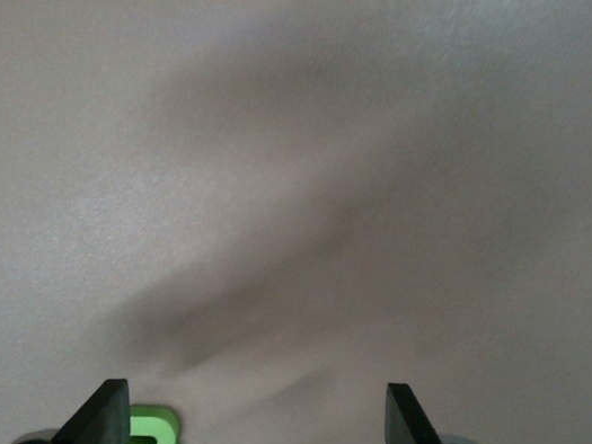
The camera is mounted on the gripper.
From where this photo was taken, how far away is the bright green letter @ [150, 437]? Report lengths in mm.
178 mm
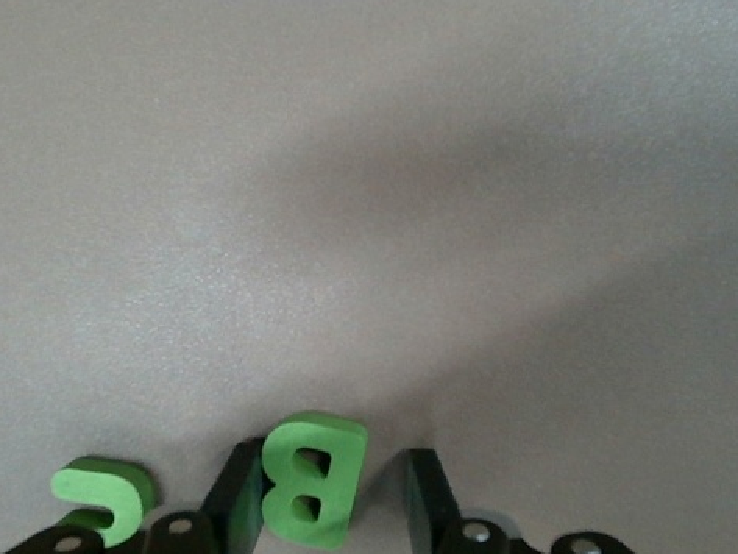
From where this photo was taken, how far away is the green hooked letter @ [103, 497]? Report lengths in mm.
151 mm
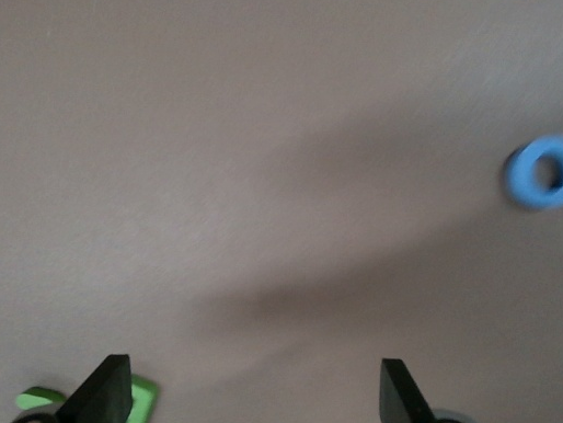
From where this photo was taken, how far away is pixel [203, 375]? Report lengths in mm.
231 mm
